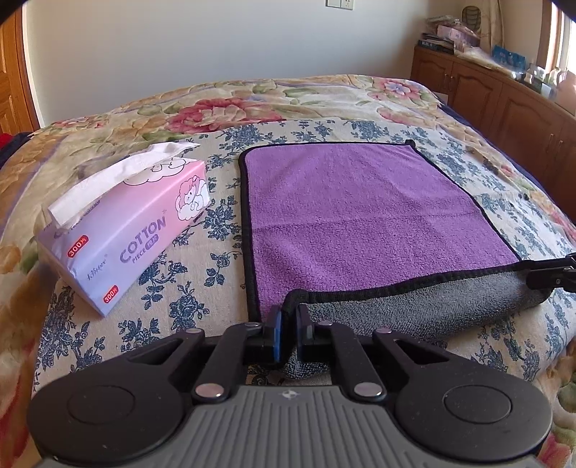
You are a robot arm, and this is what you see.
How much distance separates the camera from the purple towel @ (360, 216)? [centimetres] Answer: 25.2 cm
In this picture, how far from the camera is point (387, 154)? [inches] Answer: 14.3 in
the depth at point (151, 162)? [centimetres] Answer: 17.8 cm
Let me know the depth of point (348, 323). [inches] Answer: 6.0 in
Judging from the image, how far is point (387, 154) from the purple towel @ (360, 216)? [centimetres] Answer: 17.3 cm
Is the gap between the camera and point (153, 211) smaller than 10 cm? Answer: No
